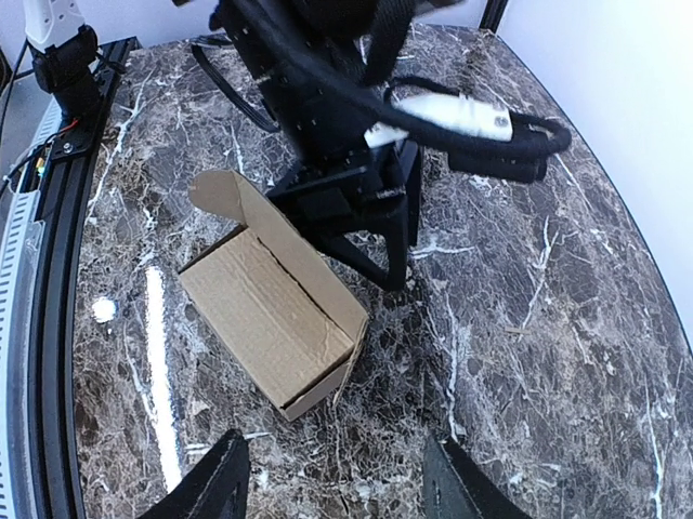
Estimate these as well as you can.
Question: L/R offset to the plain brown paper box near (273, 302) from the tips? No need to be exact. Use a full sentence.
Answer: Measured sideways from the fingers, the position of the plain brown paper box is 4 centimeters left.

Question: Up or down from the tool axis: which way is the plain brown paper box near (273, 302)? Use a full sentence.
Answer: In the gripper's frame, pointing straight at the plain brown paper box near (273, 302) requires the gripper to move down.

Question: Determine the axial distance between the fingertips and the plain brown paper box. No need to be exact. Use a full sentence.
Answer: The axial distance from the jaws to the plain brown paper box is 12 centimeters.

